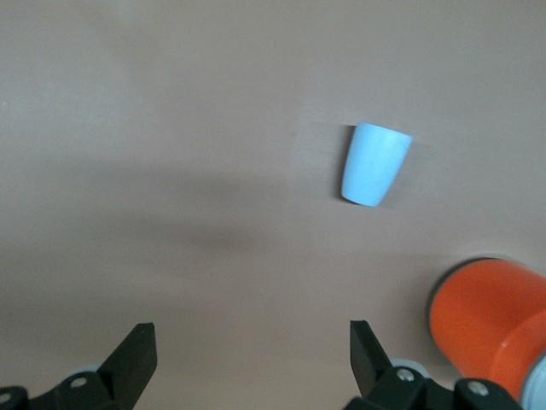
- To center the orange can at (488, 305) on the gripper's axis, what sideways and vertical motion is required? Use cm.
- Move 27.8 centimetres right and 9.1 centimetres down.
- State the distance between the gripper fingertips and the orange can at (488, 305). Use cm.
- 37.3 centimetres in a straight line.
